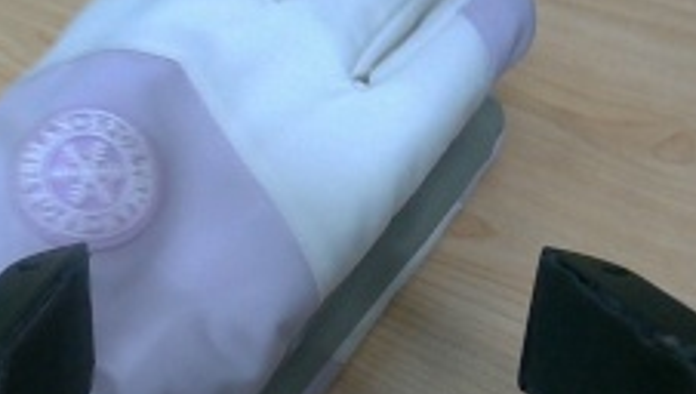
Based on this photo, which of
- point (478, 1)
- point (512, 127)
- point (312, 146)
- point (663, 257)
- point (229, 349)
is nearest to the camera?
point (229, 349)

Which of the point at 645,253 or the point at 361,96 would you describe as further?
the point at 645,253

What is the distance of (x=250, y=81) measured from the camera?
0.15m

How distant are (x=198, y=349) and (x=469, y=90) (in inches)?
3.28

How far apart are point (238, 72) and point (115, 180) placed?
0.123ft

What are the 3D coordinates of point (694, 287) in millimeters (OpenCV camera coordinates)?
(97, 27, 205)

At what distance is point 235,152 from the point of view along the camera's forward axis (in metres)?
0.14

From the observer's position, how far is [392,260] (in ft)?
0.63

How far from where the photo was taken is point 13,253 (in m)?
0.12

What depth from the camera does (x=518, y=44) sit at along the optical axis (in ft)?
0.56

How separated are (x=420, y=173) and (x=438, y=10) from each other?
47 mm

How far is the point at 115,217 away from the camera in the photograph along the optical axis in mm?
127

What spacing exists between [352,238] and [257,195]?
0.83 inches

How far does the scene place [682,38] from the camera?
0.874 feet

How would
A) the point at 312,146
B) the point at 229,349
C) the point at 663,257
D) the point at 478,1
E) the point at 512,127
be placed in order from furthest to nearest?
the point at 512,127
the point at 663,257
the point at 478,1
the point at 312,146
the point at 229,349

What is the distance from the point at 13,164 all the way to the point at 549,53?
0.20m

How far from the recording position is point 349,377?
7.19 inches

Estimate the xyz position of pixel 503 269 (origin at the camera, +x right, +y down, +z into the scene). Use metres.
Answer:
(0.045, 0.022, 0.206)

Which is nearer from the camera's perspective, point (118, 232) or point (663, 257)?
point (118, 232)

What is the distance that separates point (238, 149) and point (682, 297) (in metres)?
0.14

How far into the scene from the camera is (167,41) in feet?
0.48

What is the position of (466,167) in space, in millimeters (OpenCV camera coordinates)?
(34, -8, 207)

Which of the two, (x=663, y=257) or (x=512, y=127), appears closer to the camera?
(x=663, y=257)
